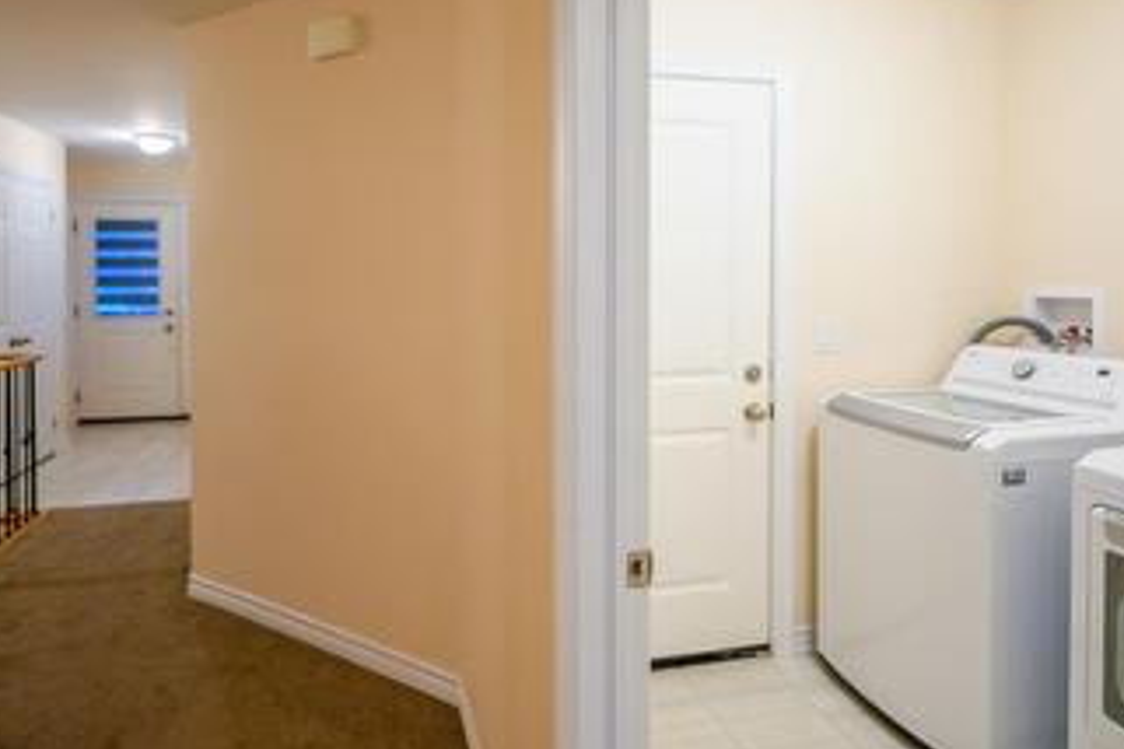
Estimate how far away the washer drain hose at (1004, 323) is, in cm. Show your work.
Edge pixels: (968, 337), (1059, 342)
Actual span ~ 31.2 cm
Apparent span = sqrt((1059 - 968)**2 + (342 - 337)**2) = 91 px
Focal length ~ 750 px
Distance = focal length * actual span / apparent span = 750 * 31.2 / 91 = 257.1 cm
